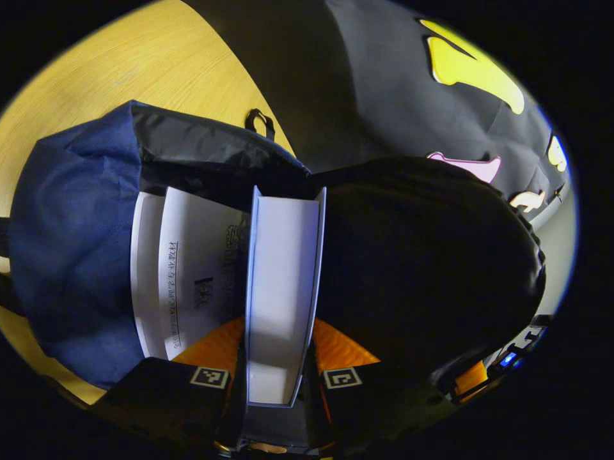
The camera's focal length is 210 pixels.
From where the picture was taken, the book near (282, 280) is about 10 cm away.
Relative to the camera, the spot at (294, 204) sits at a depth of 11 cm.
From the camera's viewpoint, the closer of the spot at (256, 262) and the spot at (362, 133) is the spot at (256, 262).
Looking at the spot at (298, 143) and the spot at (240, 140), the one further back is the spot at (298, 143).
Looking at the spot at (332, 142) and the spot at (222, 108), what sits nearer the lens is the spot at (222, 108).
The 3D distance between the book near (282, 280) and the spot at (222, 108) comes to 26 cm.
